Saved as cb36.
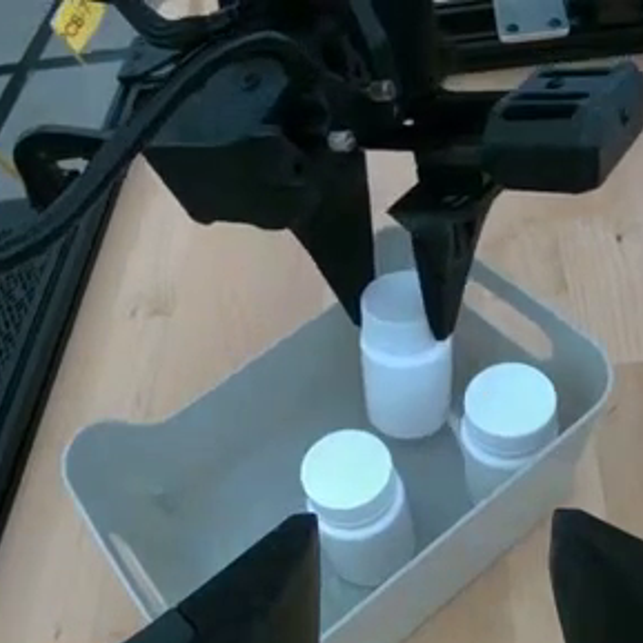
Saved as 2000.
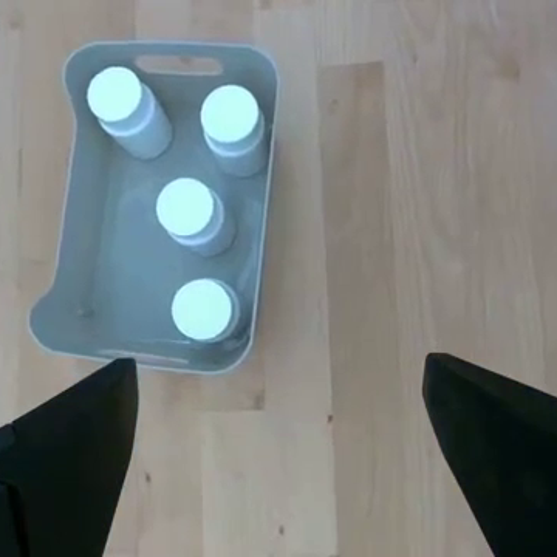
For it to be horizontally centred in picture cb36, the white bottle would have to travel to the left.
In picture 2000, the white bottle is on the left.
